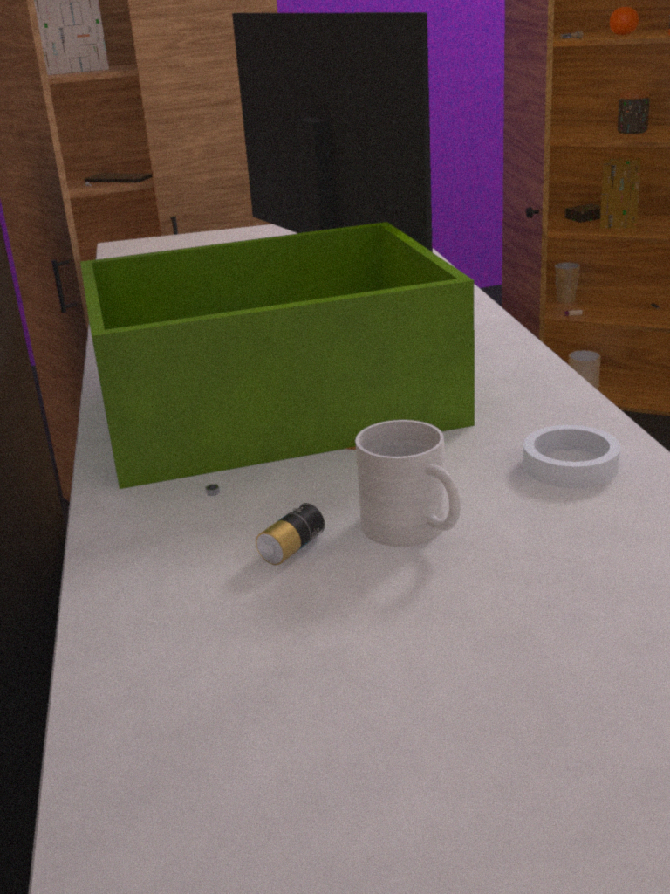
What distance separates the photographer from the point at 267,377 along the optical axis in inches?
40.50

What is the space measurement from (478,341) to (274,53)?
561mm

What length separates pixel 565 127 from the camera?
2759mm

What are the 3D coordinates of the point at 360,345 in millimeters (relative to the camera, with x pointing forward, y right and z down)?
(1042, 27, -107)

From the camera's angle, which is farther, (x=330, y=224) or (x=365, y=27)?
(x=330, y=224)

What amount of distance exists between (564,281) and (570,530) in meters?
2.073

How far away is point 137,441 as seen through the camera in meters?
1.020

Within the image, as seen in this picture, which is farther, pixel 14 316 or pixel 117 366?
pixel 14 316

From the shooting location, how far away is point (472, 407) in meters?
1.109

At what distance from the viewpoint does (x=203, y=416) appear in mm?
1028

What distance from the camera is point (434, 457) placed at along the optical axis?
0.873m

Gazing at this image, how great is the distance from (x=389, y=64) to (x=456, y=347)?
42.8cm

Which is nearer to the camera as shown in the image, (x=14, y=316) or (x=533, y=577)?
(x=533, y=577)

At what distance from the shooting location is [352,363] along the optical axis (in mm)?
1048

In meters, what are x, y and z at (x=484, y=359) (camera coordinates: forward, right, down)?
(1.303, 0.198, -0.116)

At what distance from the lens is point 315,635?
0.787 metres

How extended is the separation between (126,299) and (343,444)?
0.366 metres

